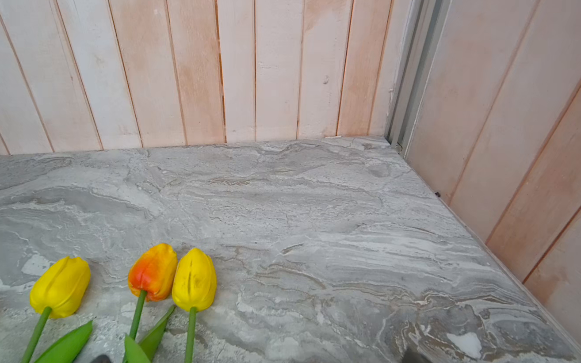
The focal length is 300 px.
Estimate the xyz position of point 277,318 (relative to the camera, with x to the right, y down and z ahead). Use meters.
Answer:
(-0.012, 0.100, 0.225)

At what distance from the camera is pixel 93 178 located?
0.367 meters

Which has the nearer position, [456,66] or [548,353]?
[548,353]

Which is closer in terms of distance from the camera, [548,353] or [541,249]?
[548,353]

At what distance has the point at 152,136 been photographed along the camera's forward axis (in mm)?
456

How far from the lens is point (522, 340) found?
0.225 meters

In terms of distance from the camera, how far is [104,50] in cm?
39.3

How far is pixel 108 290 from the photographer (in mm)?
236

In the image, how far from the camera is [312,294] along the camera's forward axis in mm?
245

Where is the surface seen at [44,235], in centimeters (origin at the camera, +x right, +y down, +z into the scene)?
(-25.7, 5.3, 28.3)

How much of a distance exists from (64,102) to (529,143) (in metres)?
0.577

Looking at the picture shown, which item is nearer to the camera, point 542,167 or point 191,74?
point 542,167

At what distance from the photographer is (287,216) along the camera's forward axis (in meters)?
0.324

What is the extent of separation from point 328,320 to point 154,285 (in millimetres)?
135

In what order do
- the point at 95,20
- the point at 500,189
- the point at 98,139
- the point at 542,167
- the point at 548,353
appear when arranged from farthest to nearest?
the point at 98,139 → the point at 95,20 → the point at 500,189 → the point at 542,167 → the point at 548,353

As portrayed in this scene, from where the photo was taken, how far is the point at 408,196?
364 millimetres

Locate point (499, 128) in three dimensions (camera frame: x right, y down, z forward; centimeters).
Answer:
(22.1, -5.2, 34.5)

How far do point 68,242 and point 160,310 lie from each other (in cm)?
13.8

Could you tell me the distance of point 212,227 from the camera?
30.6cm

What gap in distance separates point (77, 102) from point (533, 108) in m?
0.556

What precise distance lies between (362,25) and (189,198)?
0.316 meters

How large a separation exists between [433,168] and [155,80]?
0.413 metres

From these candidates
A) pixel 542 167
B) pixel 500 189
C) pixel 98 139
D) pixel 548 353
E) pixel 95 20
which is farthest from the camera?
pixel 98 139
